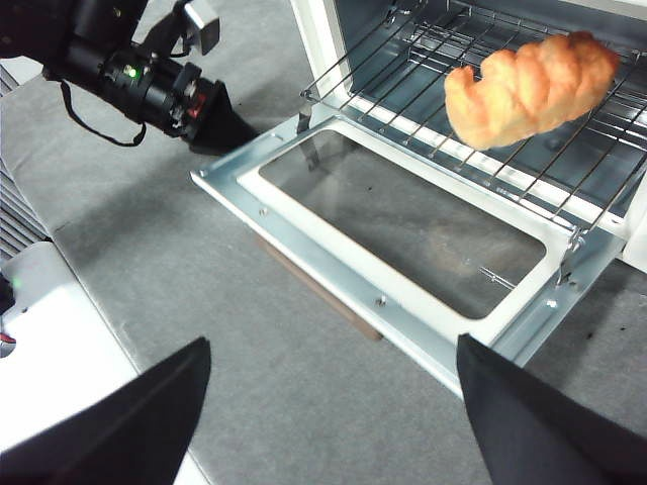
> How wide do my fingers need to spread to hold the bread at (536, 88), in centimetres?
That'd be about 5.8 centimetres.
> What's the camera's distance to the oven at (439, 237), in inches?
It's about 15.1 inches away.
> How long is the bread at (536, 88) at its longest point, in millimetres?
Roughly 112 millimetres.
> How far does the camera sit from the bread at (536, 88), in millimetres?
I'd estimate 289 millimetres.
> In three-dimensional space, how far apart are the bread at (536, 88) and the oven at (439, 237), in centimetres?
Somewhere around 14.0 centimetres.
